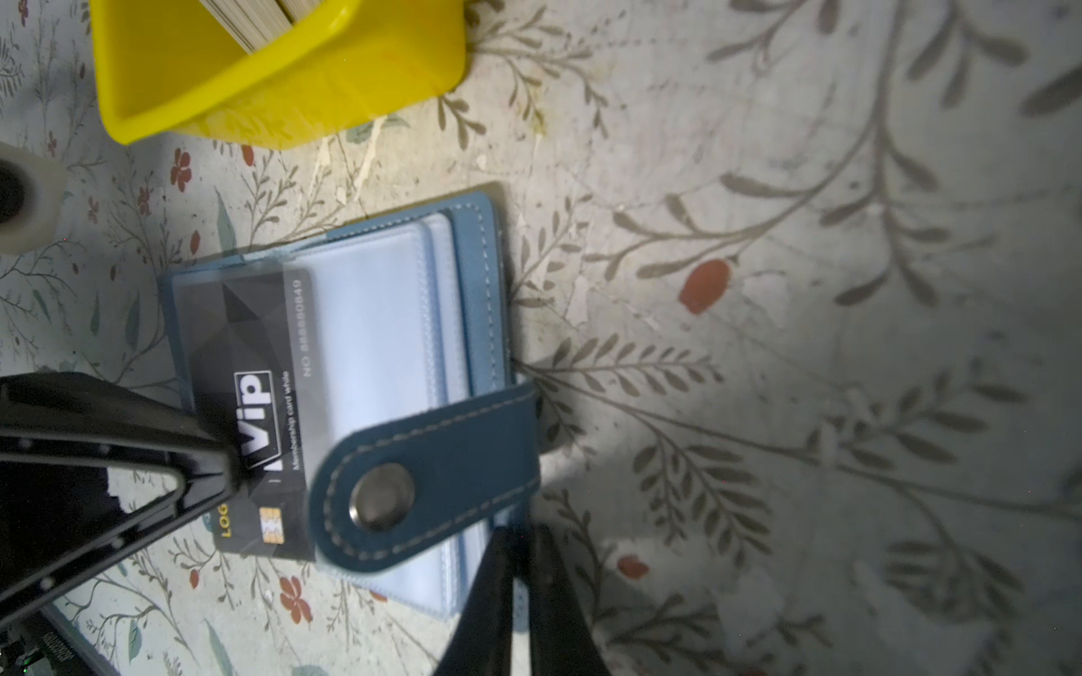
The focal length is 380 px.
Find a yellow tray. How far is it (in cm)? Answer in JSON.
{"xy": [282, 88], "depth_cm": 7.9}
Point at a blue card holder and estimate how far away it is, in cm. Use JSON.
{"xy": [475, 281], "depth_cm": 9.1}
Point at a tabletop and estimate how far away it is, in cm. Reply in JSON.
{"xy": [761, 305], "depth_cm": 7.3}
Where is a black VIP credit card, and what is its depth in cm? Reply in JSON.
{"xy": [251, 409], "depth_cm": 11.8}
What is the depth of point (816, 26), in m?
0.066
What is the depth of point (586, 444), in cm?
9.0
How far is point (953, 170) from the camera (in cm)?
6.0
